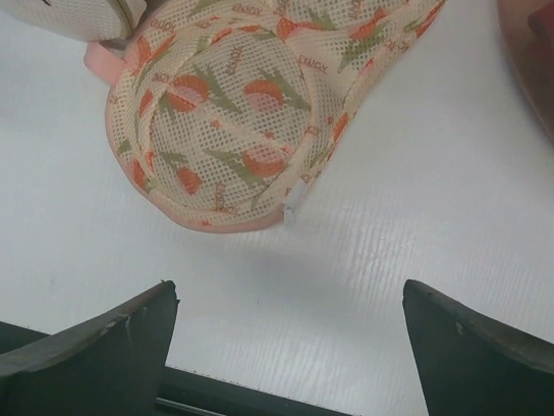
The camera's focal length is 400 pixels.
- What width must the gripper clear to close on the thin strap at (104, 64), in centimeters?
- 2.0 cm
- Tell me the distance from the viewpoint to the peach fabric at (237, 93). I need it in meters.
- 0.268 m
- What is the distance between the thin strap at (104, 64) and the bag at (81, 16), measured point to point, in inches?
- 1.3 in
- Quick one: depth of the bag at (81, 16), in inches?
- 10.8 in
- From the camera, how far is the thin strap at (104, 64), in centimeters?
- 29.9 cm
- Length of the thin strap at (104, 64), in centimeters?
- 3.0 cm
